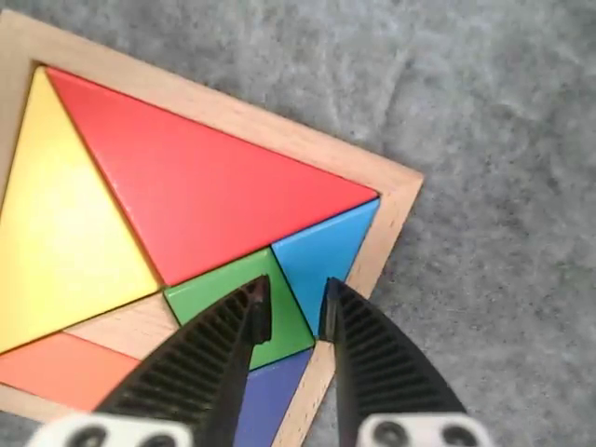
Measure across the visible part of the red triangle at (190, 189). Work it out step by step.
Physical size ≈ 4.9 cm
Edges: (159, 274), (214, 129)
Size in pixels = √((214 − 159)² + (274 − 129)²) = 155 px
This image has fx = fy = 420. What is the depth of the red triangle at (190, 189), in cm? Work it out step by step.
Depth = focal length × physical size / size in pixels = 420 × 4.9 / 155 = 13.3 cm
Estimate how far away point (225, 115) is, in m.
0.124
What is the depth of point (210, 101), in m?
0.123
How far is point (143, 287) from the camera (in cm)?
13.7
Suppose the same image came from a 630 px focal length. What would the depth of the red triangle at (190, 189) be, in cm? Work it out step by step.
Depth = focal length × physical size / size in pixels = 630 × 4.9 / 155 = 19.9 cm
